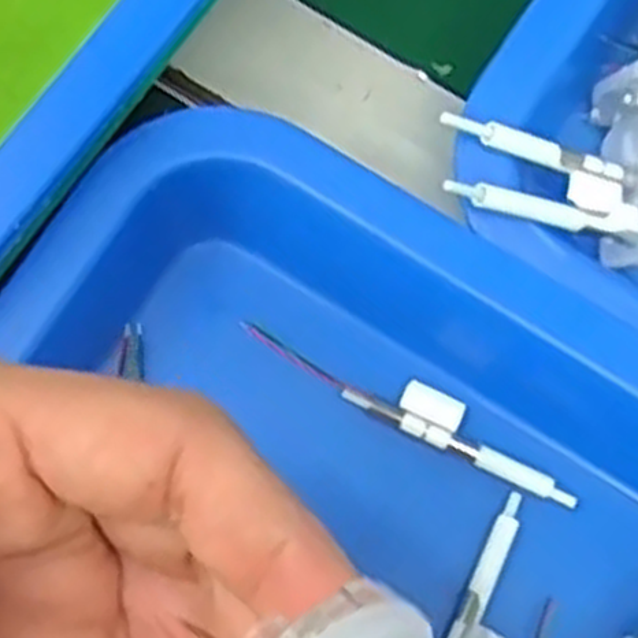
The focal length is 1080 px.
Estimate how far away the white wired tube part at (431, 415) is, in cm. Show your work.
Opposite edges: (256, 337), (576, 498)
Physical size ≈ 8.7 cm
Size in pixels = √((576 − 256)² + (498 − 337)²) = 358 px
Distance = focal length × physical size ÷ size in pixels = 1080 × 8.7 ÷ 358 = 26.2 cm
